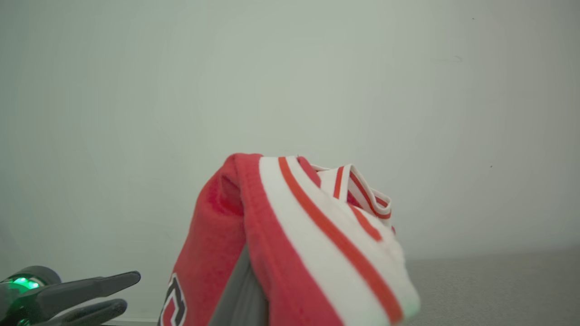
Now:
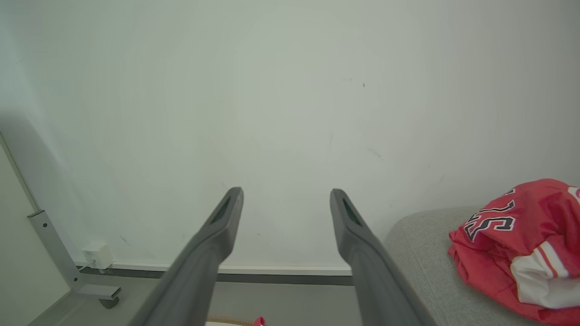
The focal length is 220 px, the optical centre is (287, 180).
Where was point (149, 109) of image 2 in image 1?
[104, 159]
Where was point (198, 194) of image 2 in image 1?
[142, 244]
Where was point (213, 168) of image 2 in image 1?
[161, 219]
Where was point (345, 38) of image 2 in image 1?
[286, 123]
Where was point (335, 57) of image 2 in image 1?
[278, 136]
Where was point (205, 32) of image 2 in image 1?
[169, 102]
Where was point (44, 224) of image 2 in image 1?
out of view
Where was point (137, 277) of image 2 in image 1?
out of view
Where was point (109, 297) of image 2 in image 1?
out of view
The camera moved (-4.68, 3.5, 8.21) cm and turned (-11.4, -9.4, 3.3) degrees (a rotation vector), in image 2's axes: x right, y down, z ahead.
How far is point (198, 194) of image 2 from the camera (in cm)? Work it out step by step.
In image 1: (142, 244)
Lens distortion: small
Without the rotation = (142, 244) rotated by (11.4, 9.4, -3.3) degrees = (195, 201)
Disparity in y = 201 - 194 = 7 px, too small to triangulate
Depth by eye ≈ 69.4 cm
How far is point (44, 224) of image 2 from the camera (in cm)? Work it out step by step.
In image 1: out of view, so can't triangulate
Depth by eye ≈ 67.8 cm
